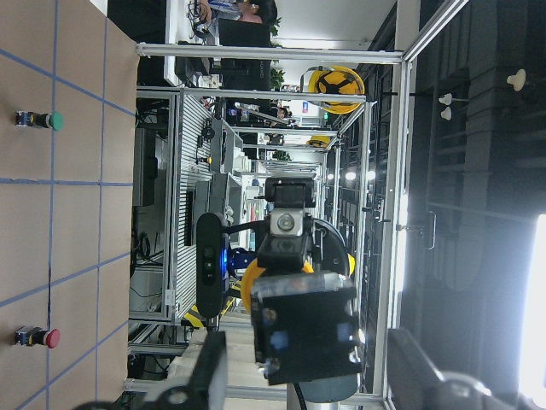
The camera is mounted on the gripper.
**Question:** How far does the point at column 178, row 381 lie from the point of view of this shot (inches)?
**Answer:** Approximately 5.0 in

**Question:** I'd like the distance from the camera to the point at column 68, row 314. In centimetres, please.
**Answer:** Approximately 101.2 cm

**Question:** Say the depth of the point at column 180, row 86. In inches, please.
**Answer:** Approximately 79.5 in

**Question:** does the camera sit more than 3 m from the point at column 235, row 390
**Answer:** No

